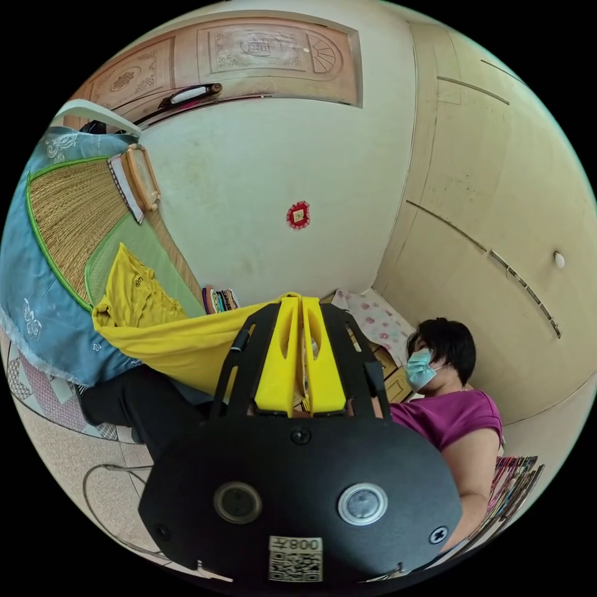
- Compared with point (x=375, y=182), is point (x=382, y=291) closer to the camera? Answer in JSON.
- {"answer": false}
- How far from the camera would you say point (x=369, y=229) is? (in m) No need to be exact. Answer in JSON.
- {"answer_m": 2.7}
- Give the depth of point (x=390, y=321) relative to the camera. (in m) No need to be exact. Answer in JSON.
- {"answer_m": 3.0}
- Could you work out the distance between point (x=168, y=259) and point (x=393, y=231)? (in m) No need to be exact. Answer in JSON.
- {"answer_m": 3.6}
- Which is nearest the camera out of point (x=219, y=298) and point (x=168, y=259)? Answer in JSON.
- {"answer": "point (x=168, y=259)"}
- Tell me how far into the scene point (x=393, y=231) sits, measured from the camera. (in m) No need to be exact. Answer in JSON.
- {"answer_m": 3.0}
